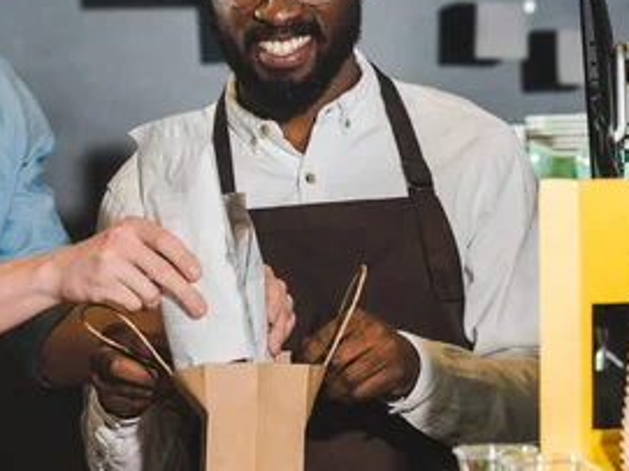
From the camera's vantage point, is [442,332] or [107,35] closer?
[442,332]

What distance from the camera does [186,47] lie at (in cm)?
432

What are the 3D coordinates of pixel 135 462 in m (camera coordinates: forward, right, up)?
(2.61, -0.25, -0.32)

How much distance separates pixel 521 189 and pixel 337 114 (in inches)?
12.2

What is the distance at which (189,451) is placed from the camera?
2763 mm

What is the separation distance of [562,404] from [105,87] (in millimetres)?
2670

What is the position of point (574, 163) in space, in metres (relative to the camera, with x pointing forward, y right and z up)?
(4.30, 0.61, 0.17)

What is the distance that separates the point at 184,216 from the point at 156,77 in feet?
7.95

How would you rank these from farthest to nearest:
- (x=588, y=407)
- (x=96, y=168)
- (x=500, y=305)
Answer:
(x=96, y=168) > (x=500, y=305) > (x=588, y=407)

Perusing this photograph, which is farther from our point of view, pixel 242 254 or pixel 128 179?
pixel 128 179

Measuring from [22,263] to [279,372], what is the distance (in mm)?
493

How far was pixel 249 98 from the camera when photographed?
289 centimetres

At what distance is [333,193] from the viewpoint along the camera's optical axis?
2.89 meters

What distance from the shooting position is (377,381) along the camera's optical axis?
2.39 metres

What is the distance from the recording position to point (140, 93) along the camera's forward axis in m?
4.29

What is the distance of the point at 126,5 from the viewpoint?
4.27m

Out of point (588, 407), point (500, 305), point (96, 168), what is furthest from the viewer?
point (96, 168)

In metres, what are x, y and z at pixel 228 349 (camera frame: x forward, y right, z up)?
(1.87, -0.09, -0.11)

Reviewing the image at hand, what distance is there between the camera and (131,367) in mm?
2244

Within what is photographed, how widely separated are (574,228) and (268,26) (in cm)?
118

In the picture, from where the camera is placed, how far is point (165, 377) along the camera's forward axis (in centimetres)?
219

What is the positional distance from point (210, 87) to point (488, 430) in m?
1.92

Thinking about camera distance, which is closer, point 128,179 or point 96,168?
point 128,179
